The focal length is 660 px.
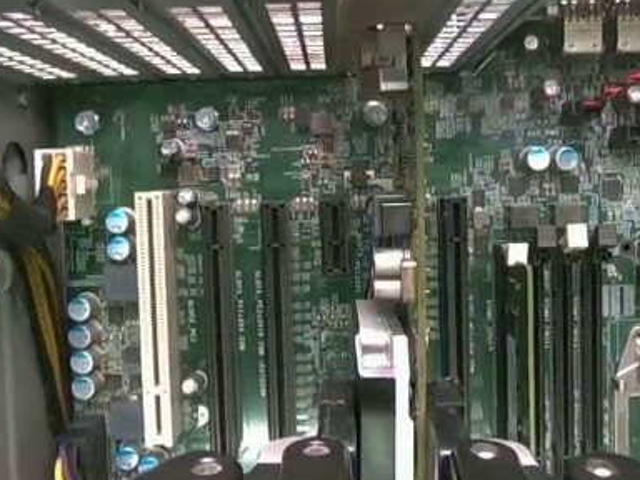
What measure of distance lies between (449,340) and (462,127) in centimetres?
7.5

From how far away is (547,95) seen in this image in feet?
0.71

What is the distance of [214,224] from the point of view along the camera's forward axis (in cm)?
22.6

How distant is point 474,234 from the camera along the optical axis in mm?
229

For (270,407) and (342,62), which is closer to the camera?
(342,62)

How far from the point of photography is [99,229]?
0.762ft

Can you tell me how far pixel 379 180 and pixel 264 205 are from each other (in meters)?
0.04

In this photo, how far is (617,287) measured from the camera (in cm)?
22.9

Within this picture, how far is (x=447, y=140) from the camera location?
0.23 meters

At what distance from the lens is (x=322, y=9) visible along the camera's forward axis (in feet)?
0.46

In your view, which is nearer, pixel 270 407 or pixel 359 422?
pixel 359 422

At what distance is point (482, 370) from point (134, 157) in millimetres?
143

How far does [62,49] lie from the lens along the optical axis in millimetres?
171

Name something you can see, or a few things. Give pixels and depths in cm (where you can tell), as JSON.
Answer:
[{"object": "gpu", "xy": [392, 345]}, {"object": "motherboard", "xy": [250, 134], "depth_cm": 22.9}]

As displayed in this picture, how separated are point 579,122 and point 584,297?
61mm

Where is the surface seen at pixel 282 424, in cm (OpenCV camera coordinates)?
(-1.3, 6.5, 23.6)

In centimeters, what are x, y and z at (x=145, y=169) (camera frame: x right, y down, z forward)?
(-6.1, -2.5, 23.0)
